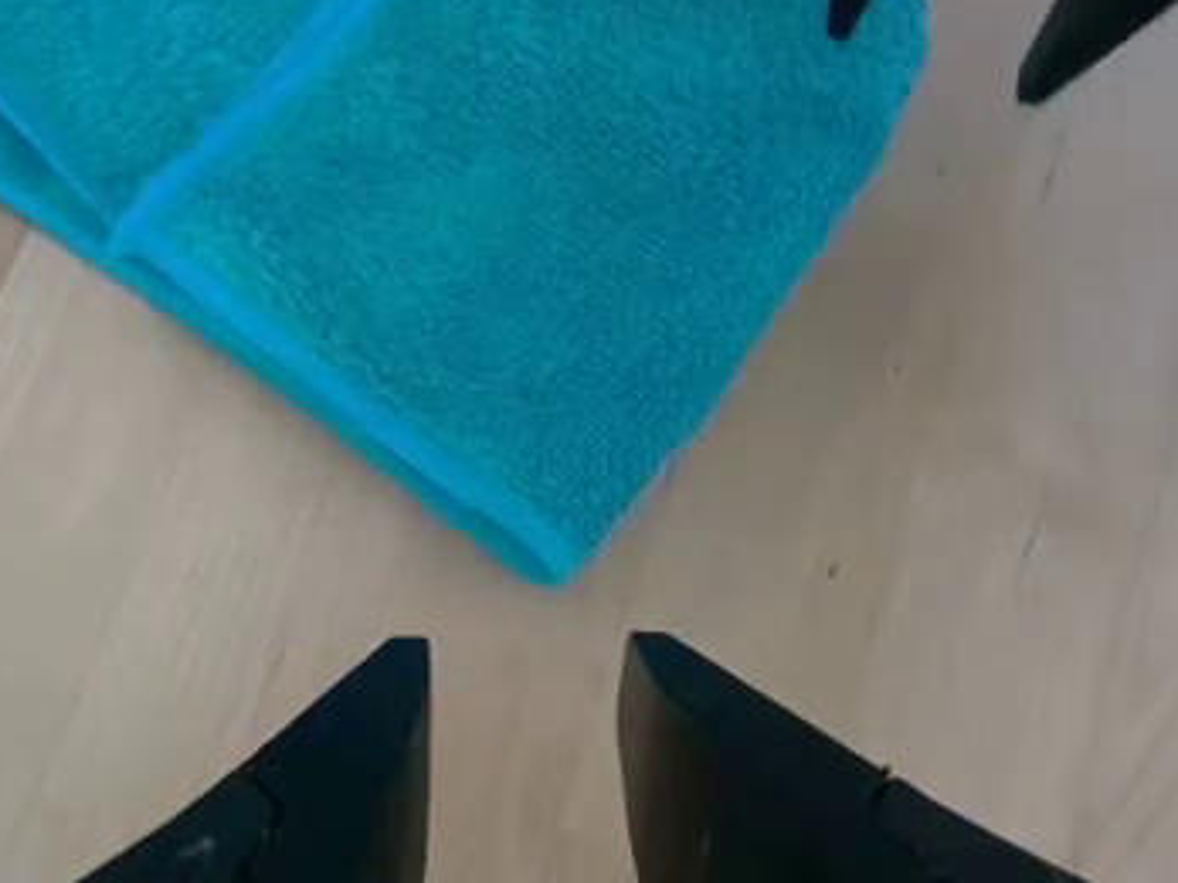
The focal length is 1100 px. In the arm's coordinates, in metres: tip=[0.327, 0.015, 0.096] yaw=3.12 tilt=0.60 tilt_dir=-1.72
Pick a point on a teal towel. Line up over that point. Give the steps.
Teal towel: pixel (456, 127)
Where the gripper would land: (442, 732)
Gap right in the image: about 0.004 m
Gap up in the image: about 0.126 m
Image right, in the arm's axes = (cos(yaw), sin(yaw)) = (cos(3.12), sin(3.12)) = (-1.000, 0.022)
Image up, in the arm's axes = (-sin(yaw), cos(yaw)) = (-0.022, -1.000)
Move = gap right * image right + gap up * image up = 0.004 * (-1.000, 0.022) + 0.126 * (-0.022, -1.000) = (-0.007, -0.126) m
Target = tip + move = (0.327, 0.015) + (-0.007, -0.126) = (0.320, -0.111) m
Distance to move = sqrt((-0.007)^2 + (-0.126)^2) = 0.126 m
Lined up before moving (within 0.02 m)? 0.126 >= 0.02, so no
